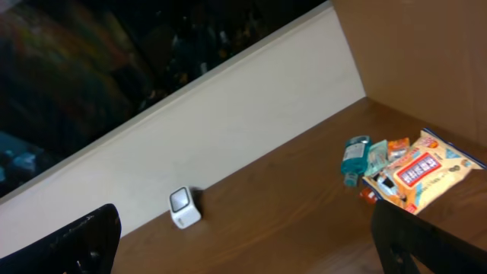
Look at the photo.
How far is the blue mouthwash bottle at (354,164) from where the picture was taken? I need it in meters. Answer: approximately 0.686m
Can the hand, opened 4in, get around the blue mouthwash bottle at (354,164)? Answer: yes
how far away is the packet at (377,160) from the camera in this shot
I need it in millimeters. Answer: approximately 652mm
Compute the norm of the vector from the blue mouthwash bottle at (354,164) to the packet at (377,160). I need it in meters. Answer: approximately 0.060m
